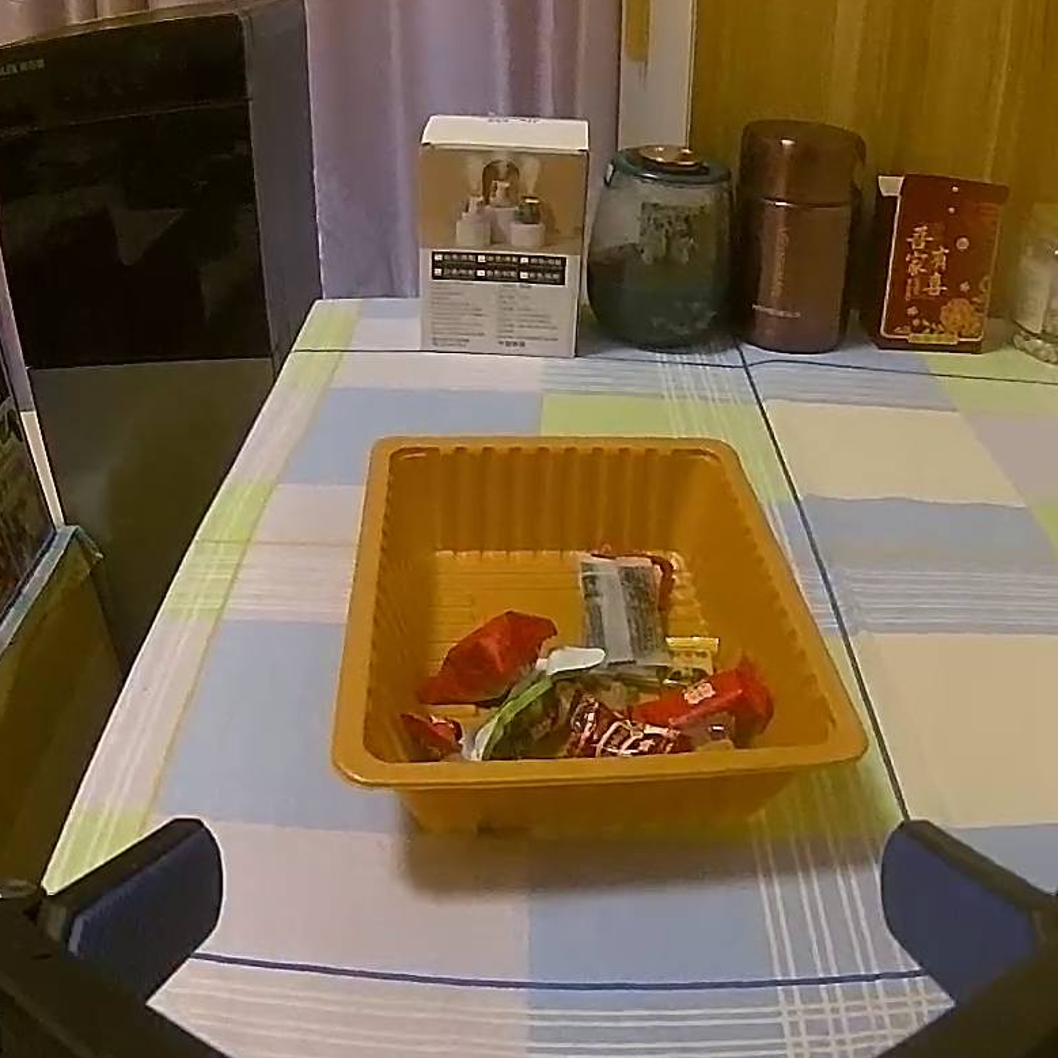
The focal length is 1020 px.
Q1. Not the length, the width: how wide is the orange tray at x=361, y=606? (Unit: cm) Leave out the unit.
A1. 21.4

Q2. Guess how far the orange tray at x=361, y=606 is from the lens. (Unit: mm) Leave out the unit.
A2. 456

